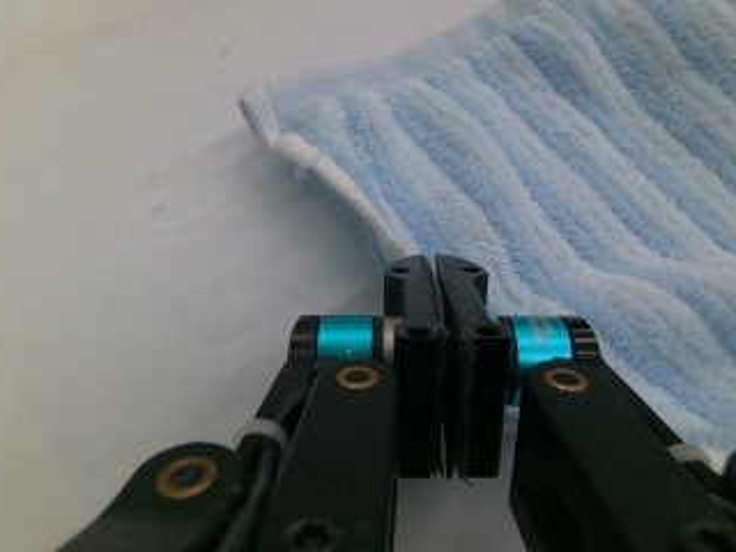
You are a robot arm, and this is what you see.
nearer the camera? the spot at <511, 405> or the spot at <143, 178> It's the spot at <511, 405>.
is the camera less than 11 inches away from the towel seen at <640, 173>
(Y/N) Y
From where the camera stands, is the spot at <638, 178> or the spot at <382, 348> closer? The spot at <382, 348> is closer.
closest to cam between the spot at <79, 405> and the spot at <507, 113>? Should be the spot at <79, 405>.
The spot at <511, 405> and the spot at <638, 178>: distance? They're about 3.4 inches apart.
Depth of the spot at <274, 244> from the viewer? I'd estimate 5.0 inches.
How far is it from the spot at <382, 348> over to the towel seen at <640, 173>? Somewhere around 3.8 inches.
